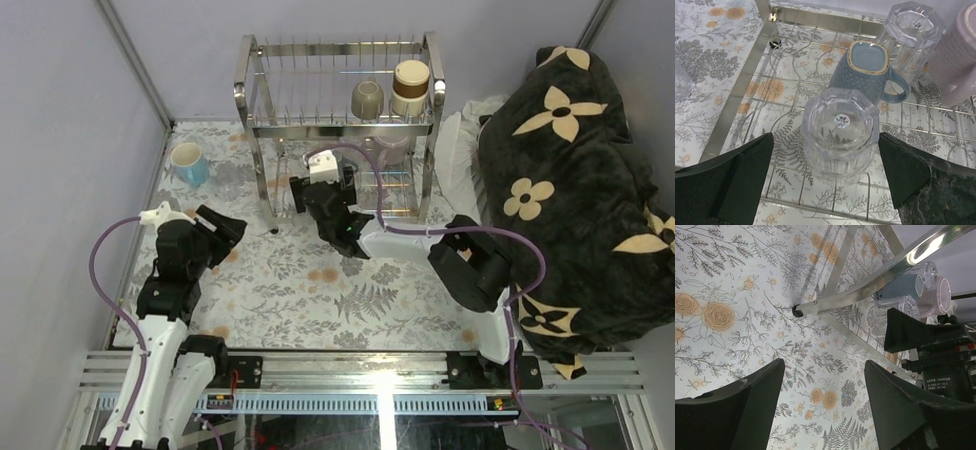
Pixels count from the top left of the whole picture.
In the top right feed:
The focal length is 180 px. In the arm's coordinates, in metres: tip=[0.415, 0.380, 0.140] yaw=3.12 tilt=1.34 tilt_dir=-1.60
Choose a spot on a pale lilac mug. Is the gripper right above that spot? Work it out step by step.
Pale lilac mug: at (962, 61)
Where the gripper would land: (826, 137)
Error right in the image ≈ 0.163 m
Error up in the image ≈ 0.105 m
Image right, in the arm's axes = (cos(yaw), sin(yaw)) = (cos(3.12), sin(3.12)) = (-1.000, 0.022)
Image up, in the arm's axes = (-sin(yaw), cos(yaw)) = (-0.022, -1.000)
Move = error right · image right + error up · image up = 0.163 · (-1.000, 0.022) + 0.105 · (-0.022, -1.000) = (-0.165, -0.101) m
Goal = tip + move = (0.415, 0.380) + (-0.165, -0.101) = (0.250, 0.279) m
Length of the move = √((-0.165)² + (-0.101)²) = 0.193 m
Lined up (within 0.02 m)? 0.193 ≥ 0.02, so no
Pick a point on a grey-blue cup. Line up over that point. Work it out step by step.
Grey-blue cup: at (865, 68)
Where the gripper would land: (826, 137)
Error right in the image ≈ 0.038 m
Error up in the image ≈ 0.068 m
Image right, in the arm's axes = (cos(yaw), sin(yaw)) = (cos(3.12), sin(3.12)) = (-1.000, 0.022)
Image up, in the arm's axes = (-sin(yaw), cos(yaw)) = (-0.022, -1.000)
Move = error right · image right + error up · image up = 0.038 · (-1.000, 0.022) + 0.068 · (-0.022, -1.000) = (-0.039, -0.067) m
Goal = tip + move = (0.415, 0.380) + (-0.039, -0.067) = (0.376, 0.313) m
Length of the move = √((-0.039)² + (-0.067)²) = 0.078 m
Lined up before moving (within 0.02 m)? 0.078 ≥ 0.02, so no
